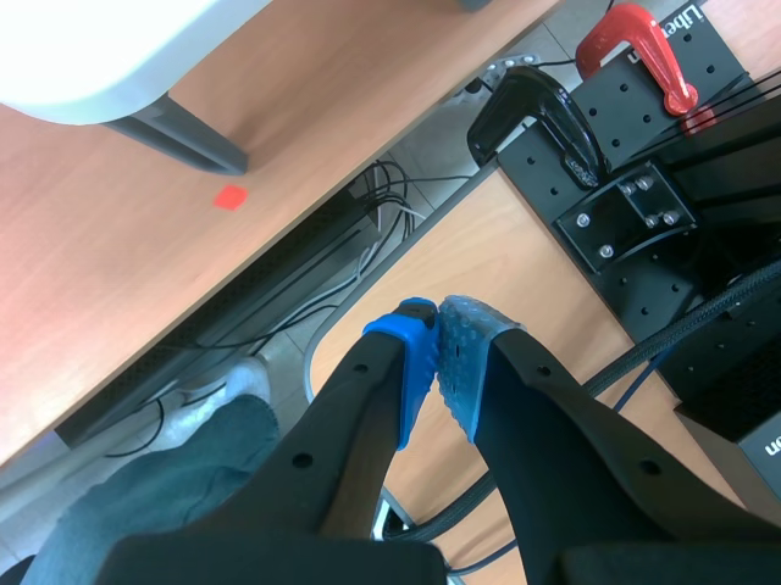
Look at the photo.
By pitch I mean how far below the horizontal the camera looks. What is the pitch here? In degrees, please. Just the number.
84
